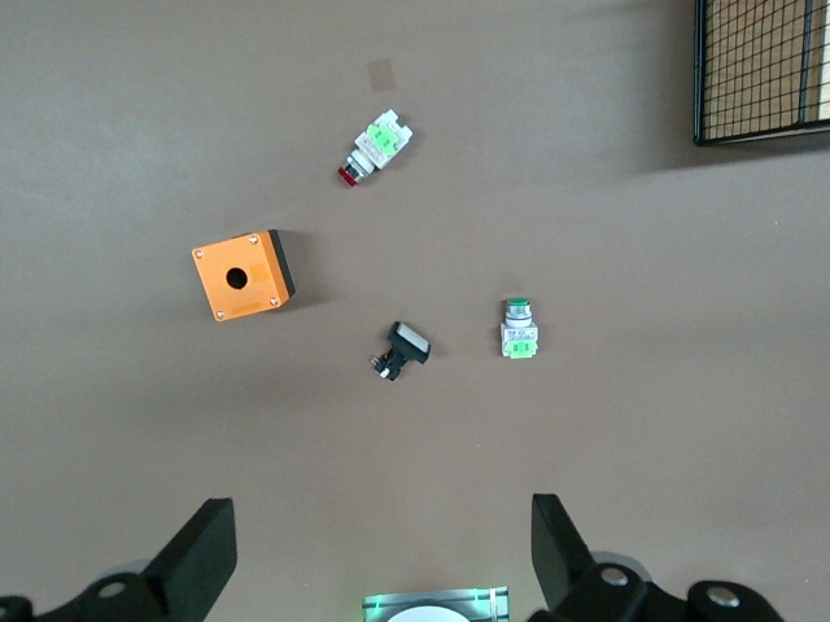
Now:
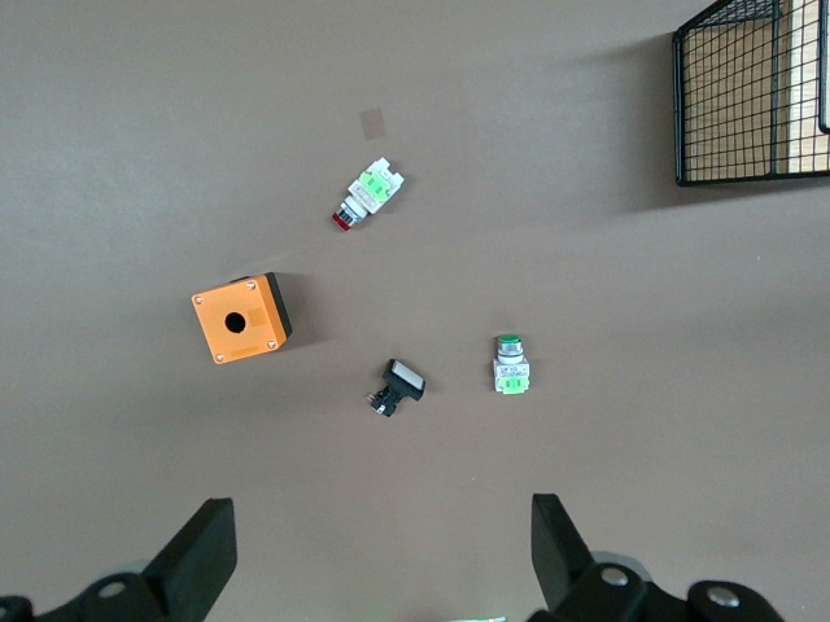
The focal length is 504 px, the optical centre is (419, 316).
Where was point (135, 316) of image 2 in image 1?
[134, 273]
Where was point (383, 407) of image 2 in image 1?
[387, 370]
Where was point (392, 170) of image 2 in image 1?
[400, 123]
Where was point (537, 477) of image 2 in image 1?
[542, 446]
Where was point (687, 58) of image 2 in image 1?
[711, 8]
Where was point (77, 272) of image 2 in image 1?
[74, 227]
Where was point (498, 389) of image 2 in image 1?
[505, 353]
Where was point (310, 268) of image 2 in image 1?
[314, 226]
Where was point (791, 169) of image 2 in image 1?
[822, 115]
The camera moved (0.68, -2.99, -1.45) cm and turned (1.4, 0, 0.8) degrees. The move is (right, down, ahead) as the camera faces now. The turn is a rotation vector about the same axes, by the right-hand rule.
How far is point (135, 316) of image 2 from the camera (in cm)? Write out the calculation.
Same point in image 1: (134, 273)
Lens distortion: small
With the camera's turn undone = (134, 273) rotated by (-1.4, 0, -0.8) degrees = (134, 289)
Disparity in y = 289 - 316 = -27 px
Pixels from centre = 289 - 316 = -27 px
Depth = (focal length · move down - pixels from centre · move ahead) / disparity = (504 · (-2.99) - (-27) · (-1.45)) / (-27) = (-1506.96 - 39.15) / (-27) = -1546.11 / (-27) = 57.3 cm
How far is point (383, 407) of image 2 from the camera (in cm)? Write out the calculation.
Same point in image 1: (387, 370)
Lens distortion: small
With the camera's turn undone = (387, 370) rotated by (-1.4, 0, -0.8) degrees = (388, 383)
Disparity in y = 383 - 407 = -24 px
Pixels from centre = 383 - 316 = 67 px
Depth = (focal length · move down - pixels from centre · move ahead) / disparity = (504 · (-2.99) - 67 · (-1.45)) / (-24) = (-1506.96 - (-97.15)) / (-24) = -1409.81 / (-24) = 58.7 cm
